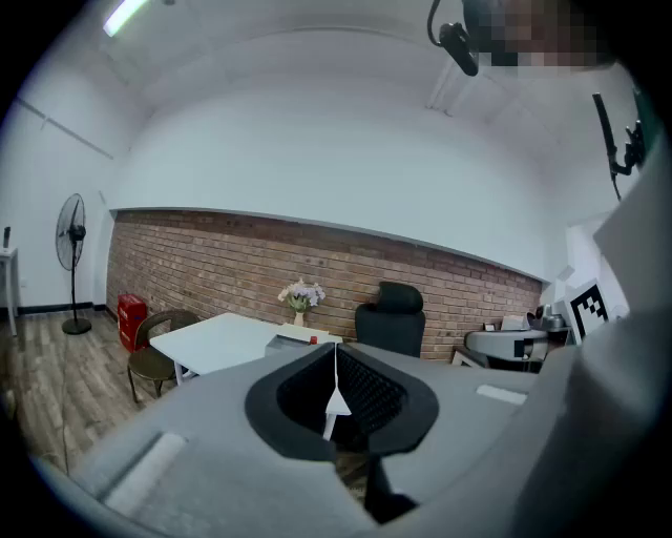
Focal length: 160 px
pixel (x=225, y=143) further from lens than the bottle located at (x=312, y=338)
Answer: yes
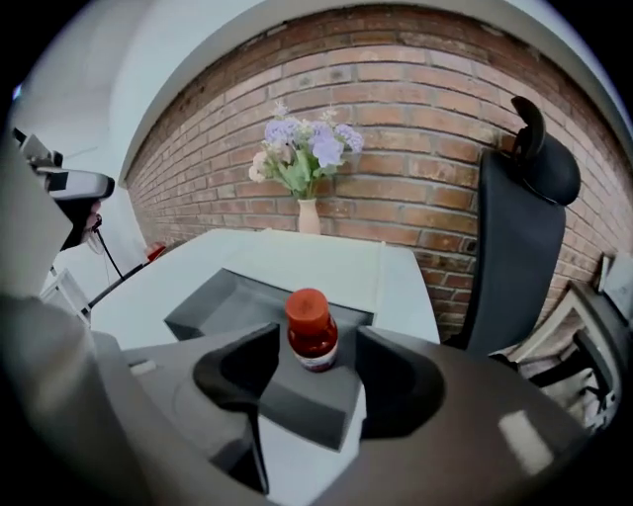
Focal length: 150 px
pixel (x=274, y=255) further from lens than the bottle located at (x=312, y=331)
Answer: yes
